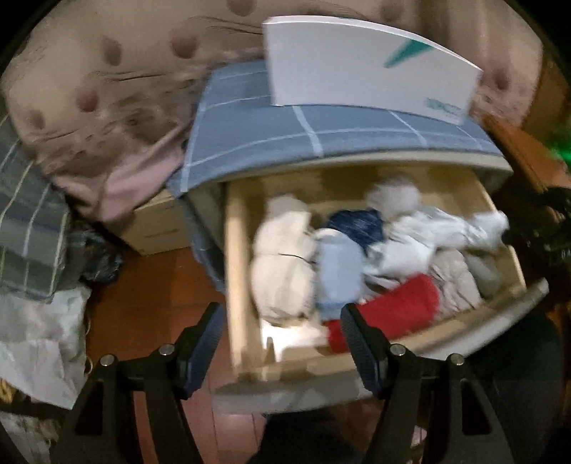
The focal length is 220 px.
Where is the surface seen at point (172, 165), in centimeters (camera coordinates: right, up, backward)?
(-28.2, 20.5, -48.7)

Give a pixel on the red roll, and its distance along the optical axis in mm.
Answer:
(393, 307), 193 mm

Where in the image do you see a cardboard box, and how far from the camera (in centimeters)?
(157, 225), 54.2 centimeters

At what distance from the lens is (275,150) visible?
0.197 metres

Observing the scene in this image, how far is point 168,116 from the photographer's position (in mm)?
425

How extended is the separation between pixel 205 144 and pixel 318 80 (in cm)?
14.7

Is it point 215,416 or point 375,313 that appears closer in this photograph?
point 375,313

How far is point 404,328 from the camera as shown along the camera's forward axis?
184 mm

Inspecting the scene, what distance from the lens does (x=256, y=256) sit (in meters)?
0.234

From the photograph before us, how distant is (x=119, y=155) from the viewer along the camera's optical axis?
0.460 m

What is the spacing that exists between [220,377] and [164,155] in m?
0.615

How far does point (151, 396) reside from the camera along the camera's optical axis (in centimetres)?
4.6

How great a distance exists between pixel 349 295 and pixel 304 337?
7.9 cm

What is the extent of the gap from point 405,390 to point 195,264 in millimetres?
683

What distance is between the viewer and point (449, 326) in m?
0.179

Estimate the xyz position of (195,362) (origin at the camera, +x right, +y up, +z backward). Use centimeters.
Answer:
(-3.3, -4.4, -7.0)

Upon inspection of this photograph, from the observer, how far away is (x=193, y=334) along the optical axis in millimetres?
82

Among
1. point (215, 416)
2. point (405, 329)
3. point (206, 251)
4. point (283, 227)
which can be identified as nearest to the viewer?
point (405, 329)

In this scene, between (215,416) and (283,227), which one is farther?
(215,416)
